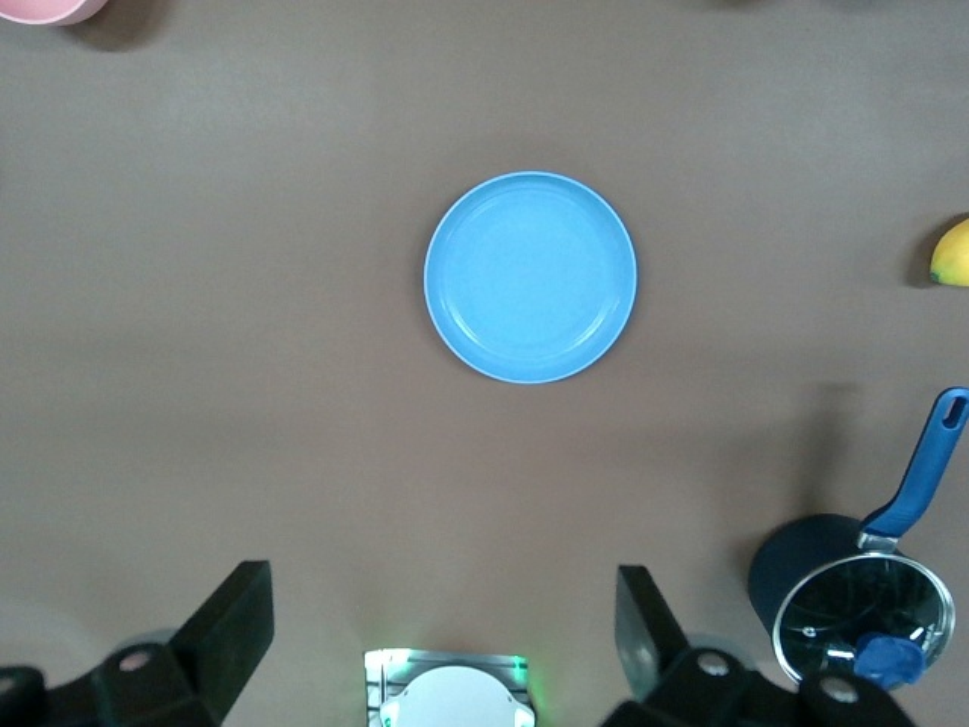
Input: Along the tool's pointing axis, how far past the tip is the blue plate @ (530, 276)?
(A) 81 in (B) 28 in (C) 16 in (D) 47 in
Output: (C)
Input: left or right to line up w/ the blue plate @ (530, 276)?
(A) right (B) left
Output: (A)
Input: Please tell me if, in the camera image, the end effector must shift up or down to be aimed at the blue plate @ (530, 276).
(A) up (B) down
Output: (A)
